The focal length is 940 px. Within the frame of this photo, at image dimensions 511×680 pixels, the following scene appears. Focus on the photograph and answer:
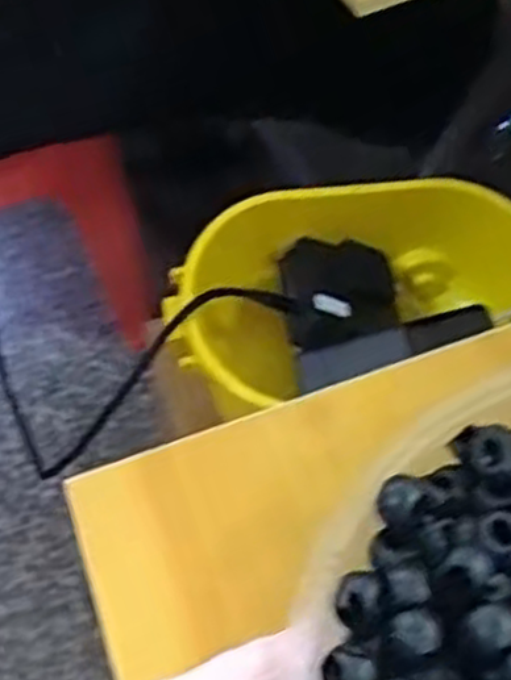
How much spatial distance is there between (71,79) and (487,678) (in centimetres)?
52.3

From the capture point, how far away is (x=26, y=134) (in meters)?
0.691

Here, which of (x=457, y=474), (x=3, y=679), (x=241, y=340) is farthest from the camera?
(x=3, y=679)

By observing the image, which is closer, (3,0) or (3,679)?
(3,0)

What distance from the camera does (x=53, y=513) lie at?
2.988ft

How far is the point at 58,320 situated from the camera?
1029 mm

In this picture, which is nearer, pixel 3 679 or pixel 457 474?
pixel 457 474

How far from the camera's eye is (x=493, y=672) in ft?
0.869

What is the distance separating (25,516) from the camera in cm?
90.8

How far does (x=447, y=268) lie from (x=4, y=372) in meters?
0.515

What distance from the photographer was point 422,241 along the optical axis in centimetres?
64.8

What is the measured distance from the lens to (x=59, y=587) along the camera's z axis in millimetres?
874

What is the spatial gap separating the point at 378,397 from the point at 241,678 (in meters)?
0.113

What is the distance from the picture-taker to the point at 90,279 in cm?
105.0

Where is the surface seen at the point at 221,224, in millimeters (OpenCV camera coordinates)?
(-21, -74, 601)

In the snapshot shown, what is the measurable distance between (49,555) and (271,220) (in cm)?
43.2

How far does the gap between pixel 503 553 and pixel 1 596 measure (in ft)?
2.207

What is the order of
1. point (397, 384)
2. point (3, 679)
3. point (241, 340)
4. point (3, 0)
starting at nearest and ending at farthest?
1. point (397, 384)
2. point (3, 0)
3. point (241, 340)
4. point (3, 679)

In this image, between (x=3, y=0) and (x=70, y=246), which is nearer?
(x=3, y=0)

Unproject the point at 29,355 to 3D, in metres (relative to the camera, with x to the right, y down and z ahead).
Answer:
(-0.232, 0.015, 1.007)

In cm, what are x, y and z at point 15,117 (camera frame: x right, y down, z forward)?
(-16.8, -15.7, 67.2)

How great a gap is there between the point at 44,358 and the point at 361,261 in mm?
464

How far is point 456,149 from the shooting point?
3.047 ft
